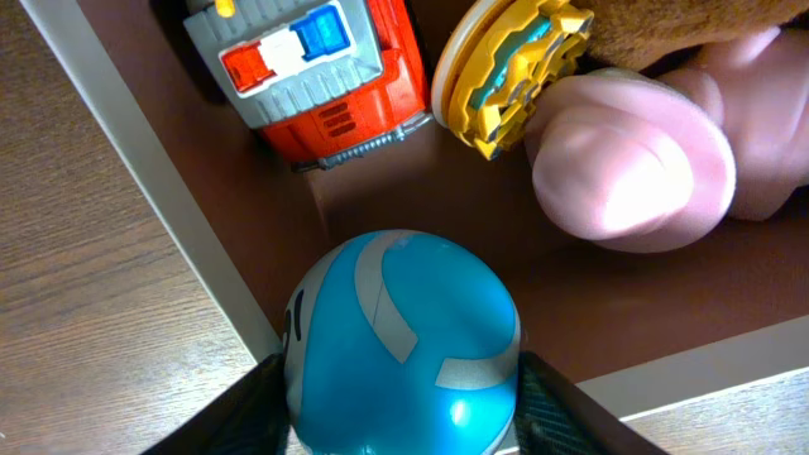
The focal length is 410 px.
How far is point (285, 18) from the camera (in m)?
0.090
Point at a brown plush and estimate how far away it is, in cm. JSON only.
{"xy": [645, 29], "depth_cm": 10.6}
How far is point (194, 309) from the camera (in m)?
0.201
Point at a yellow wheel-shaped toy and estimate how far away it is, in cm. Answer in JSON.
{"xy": [518, 39], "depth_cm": 11.1}
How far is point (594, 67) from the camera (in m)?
0.128
